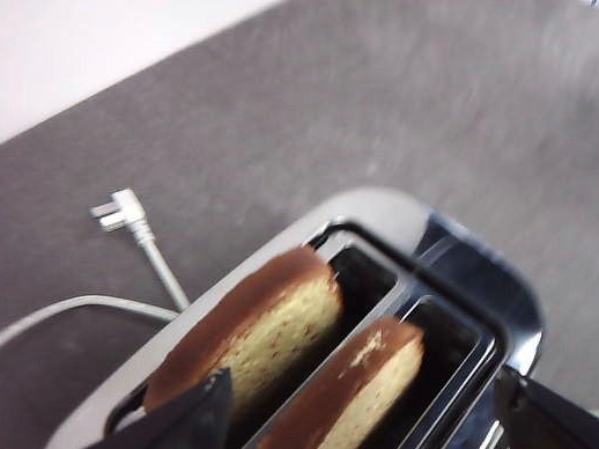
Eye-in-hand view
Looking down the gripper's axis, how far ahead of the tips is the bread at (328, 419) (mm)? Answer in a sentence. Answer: The axial distance from the jaws to the bread at (328, 419) is 54 mm.
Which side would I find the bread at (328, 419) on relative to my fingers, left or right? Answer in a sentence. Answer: To reach the bread at (328, 419), the hand has to go left.
